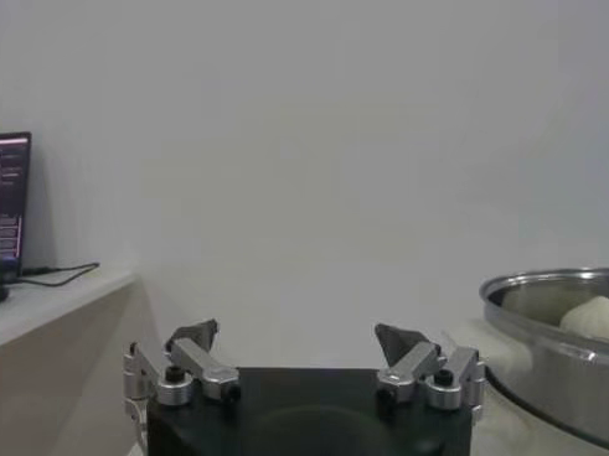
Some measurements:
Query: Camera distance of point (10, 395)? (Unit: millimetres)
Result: 726 mm
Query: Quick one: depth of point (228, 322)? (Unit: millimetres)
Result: 688 mm
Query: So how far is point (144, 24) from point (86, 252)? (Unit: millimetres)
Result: 395 mm
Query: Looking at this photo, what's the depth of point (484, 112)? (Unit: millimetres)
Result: 635 mm
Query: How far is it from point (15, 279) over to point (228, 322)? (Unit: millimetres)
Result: 340 mm
